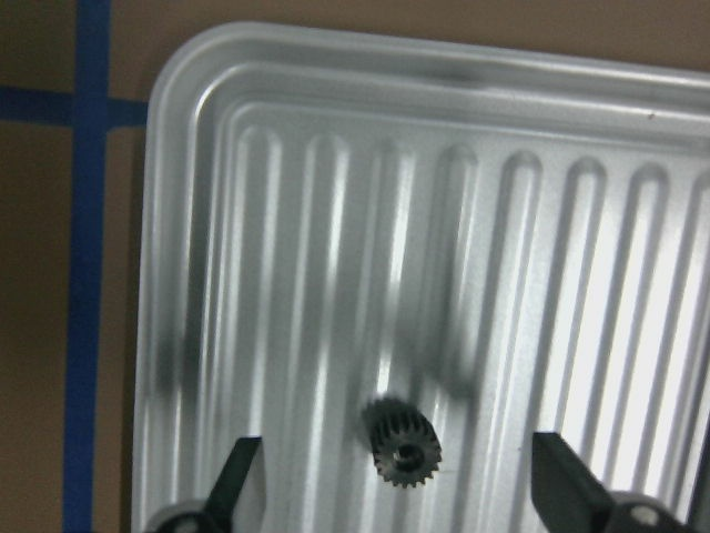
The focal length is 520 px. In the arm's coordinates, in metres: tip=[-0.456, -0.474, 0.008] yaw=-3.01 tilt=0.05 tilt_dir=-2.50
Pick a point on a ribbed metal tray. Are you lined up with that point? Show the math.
Ribbed metal tray: at (457, 230)
Spot straight below the gripper: (394, 451)
Error right in the image ≈ 0.021 m
Error up in the image ≈ 0.068 m
Image right, in the arm's axes = (cos(yaw), sin(yaw)) = (cos(-3.01), sin(-3.01)) = (-0.991, -0.131)
Image up, in the arm's axes = (-sin(yaw), cos(yaw)) = (0.131, -0.991)
Move = error right * image right + error up * image up = 0.021 * (-0.991, -0.131) + 0.068 * (0.131, -0.991) = (-0.012, -0.070) m
New position = tip + move = (-0.456, -0.474) + (-0.012, -0.070) = (-0.468, -0.544) m
Distance to move = sqrt((-0.012)^2 + (-0.070)^2) = 0.071 m
Lined up (within 0.02 m)? 0.071 >= 0.02, so no
